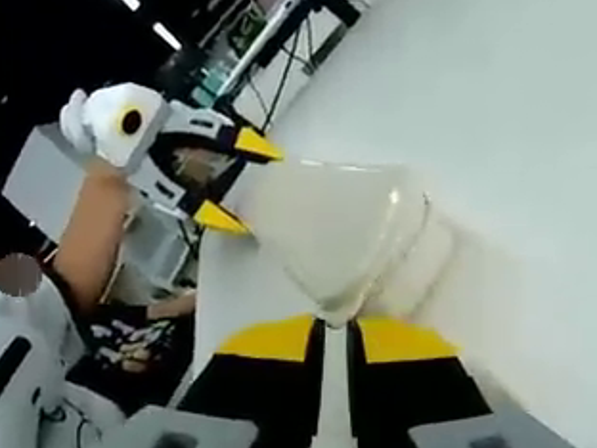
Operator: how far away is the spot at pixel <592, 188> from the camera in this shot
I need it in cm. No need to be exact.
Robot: Looks like 10 centimetres.
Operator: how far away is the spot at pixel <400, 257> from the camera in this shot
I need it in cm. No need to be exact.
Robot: Looks like 13 centimetres.
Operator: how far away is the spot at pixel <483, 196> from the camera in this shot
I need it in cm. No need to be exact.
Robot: Looks like 14 centimetres.
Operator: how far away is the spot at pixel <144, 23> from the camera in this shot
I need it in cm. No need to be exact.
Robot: Looks like 466 centimetres.
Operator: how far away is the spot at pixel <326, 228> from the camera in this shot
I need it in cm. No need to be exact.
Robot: Looks like 16 centimetres.
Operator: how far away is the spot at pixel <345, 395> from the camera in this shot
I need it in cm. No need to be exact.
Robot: Looks like 14 centimetres.
